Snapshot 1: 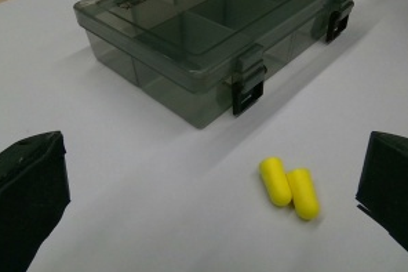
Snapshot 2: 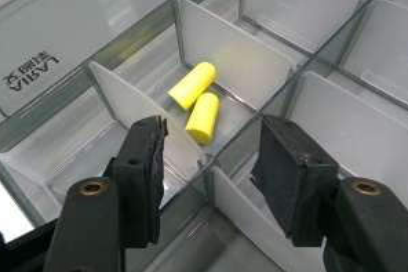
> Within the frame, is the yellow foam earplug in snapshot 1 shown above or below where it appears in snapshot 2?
below
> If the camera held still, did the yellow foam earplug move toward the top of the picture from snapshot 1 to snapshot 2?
yes
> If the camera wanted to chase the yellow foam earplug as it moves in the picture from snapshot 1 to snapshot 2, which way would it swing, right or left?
left
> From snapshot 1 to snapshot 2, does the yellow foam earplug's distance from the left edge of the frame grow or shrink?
shrink
